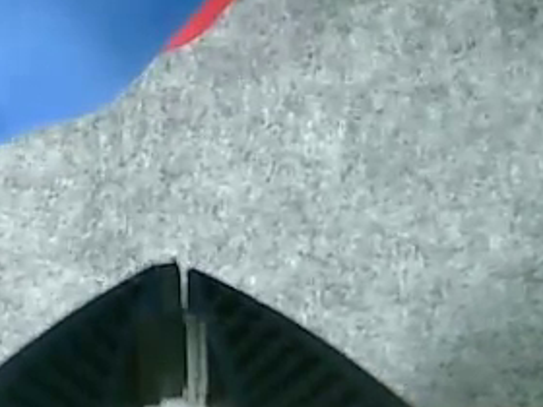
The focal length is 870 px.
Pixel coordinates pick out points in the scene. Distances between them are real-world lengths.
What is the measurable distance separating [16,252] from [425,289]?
0.10 m

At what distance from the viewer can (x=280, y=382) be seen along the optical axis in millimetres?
106

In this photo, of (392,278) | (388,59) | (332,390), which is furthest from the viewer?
(392,278)

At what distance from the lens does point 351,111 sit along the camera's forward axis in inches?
7.47

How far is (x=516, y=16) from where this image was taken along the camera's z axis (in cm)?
18.3

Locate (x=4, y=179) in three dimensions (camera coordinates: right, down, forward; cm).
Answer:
(-5.9, -0.5, 19.2)

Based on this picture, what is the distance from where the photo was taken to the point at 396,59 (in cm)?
18.5

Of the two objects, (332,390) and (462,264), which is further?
(462,264)

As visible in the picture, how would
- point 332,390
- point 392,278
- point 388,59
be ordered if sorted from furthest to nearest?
point 392,278
point 388,59
point 332,390

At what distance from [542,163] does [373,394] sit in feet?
0.37

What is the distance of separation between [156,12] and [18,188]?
0.07m

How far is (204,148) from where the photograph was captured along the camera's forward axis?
191 millimetres

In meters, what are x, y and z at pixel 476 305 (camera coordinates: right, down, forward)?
(0.049, 0.024, 0.214)

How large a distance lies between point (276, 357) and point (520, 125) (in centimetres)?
10.6

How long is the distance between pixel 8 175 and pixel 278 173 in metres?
0.06

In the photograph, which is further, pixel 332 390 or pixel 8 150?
pixel 8 150

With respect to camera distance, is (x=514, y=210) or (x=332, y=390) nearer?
(x=332, y=390)

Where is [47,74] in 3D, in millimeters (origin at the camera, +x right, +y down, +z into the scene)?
(-35, -20, 133)

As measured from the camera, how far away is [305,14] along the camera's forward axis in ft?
0.59

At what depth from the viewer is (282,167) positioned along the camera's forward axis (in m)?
0.19

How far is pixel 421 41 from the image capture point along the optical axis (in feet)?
0.60

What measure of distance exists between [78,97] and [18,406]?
57mm

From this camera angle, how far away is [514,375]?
0.22 metres
